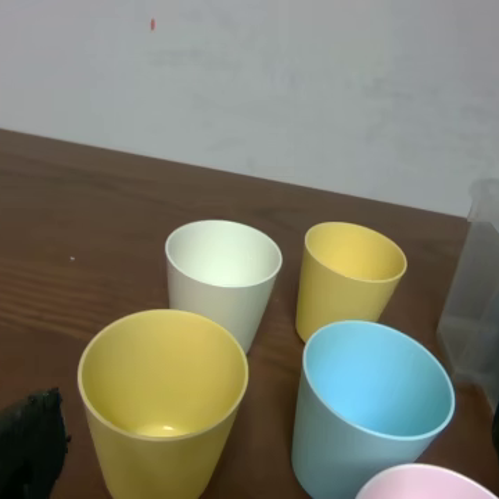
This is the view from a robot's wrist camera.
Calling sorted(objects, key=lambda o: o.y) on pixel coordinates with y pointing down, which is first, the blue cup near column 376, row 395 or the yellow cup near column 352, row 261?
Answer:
the yellow cup
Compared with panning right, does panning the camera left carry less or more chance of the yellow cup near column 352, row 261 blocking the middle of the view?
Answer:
less
